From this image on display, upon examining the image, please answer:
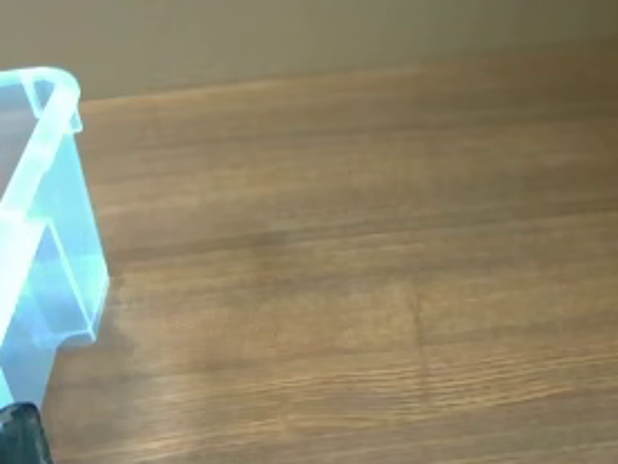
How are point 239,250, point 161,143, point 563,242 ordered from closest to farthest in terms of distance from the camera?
point 563,242 < point 239,250 < point 161,143

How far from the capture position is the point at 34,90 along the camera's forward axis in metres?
0.426

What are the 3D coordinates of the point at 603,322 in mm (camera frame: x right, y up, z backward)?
(169, -52, -401)

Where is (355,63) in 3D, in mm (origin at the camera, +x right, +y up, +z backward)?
(45, 157, -667)

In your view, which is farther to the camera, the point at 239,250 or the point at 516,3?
the point at 516,3

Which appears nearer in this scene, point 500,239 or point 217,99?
point 500,239

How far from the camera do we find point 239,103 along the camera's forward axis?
639 mm

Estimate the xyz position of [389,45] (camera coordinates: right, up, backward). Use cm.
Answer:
(7.5, 17.2, -65.7)

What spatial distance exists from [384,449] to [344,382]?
4.7 centimetres

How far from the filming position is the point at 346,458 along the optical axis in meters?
0.363

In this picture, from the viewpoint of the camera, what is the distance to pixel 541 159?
52.5 cm

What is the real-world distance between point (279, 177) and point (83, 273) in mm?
166

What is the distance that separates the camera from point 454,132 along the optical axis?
0.566m

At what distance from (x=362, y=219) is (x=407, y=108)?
14.9 cm

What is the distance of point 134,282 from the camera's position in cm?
48.2

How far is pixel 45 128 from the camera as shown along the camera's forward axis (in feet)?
1.245

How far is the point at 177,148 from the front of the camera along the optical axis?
59.7cm

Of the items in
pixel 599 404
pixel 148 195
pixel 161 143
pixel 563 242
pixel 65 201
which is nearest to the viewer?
pixel 599 404

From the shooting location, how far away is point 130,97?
2.205 ft

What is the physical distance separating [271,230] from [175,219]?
7.3cm

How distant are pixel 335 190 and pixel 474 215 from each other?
104mm

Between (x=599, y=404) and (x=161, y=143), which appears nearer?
(x=599, y=404)

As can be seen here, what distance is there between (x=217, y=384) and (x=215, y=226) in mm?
137
